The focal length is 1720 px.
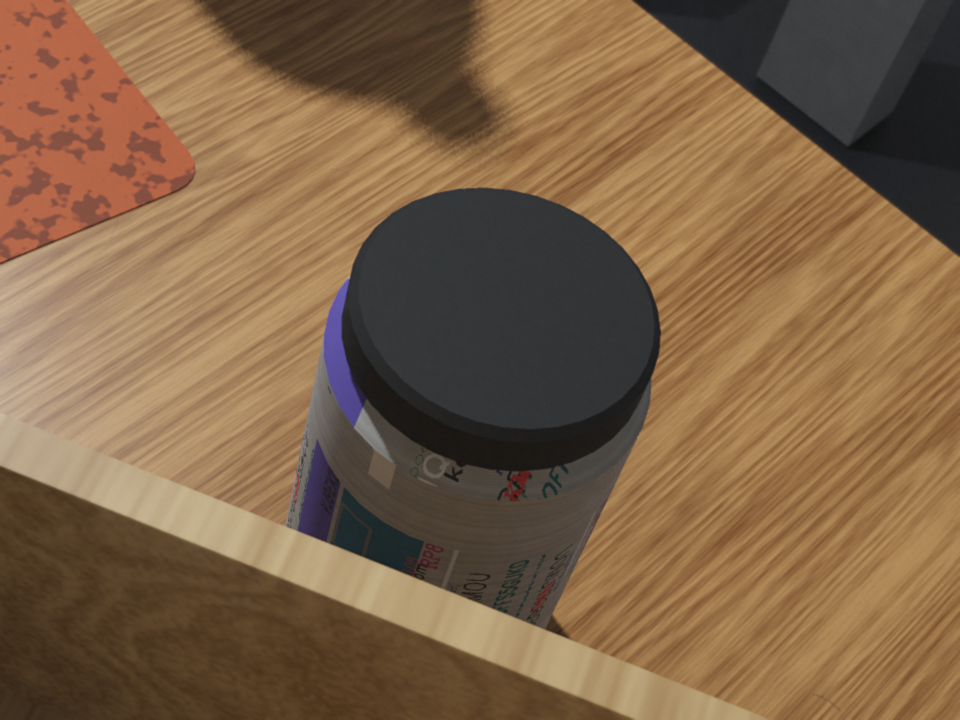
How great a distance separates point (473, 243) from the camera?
1.225 ft

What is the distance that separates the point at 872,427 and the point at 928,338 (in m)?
0.047

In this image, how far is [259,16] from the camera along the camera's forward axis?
605 mm

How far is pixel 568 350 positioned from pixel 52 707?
12.7cm

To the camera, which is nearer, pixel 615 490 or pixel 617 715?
pixel 617 715

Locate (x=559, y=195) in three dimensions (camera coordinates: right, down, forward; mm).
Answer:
(27, -56, 583)

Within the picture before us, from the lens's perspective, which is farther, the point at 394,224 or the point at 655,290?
the point at 655,290

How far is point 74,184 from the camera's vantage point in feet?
1.786

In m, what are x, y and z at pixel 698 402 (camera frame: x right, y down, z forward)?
(0.069, 0.013, 0.542)

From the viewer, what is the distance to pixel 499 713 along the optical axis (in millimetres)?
253

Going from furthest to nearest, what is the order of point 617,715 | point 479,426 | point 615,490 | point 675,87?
point 675,87 > point 615,490 > point 479,426 > point 617,715

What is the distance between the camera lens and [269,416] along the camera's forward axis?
508 millimetres

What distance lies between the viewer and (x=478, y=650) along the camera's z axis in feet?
0.798

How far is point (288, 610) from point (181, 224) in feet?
1.021

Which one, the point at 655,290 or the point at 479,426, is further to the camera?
the point at 655,290

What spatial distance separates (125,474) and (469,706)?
0.200ft

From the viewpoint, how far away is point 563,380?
0.356 metres

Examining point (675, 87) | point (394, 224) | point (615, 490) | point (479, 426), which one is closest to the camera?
point (479, 426)

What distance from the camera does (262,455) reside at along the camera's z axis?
1.640 ft

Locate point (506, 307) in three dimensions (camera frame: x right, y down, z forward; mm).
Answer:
(6, -11, 365)

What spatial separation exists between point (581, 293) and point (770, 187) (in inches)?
9.89

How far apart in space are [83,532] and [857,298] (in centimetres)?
38.0

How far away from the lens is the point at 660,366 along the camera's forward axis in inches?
21.57
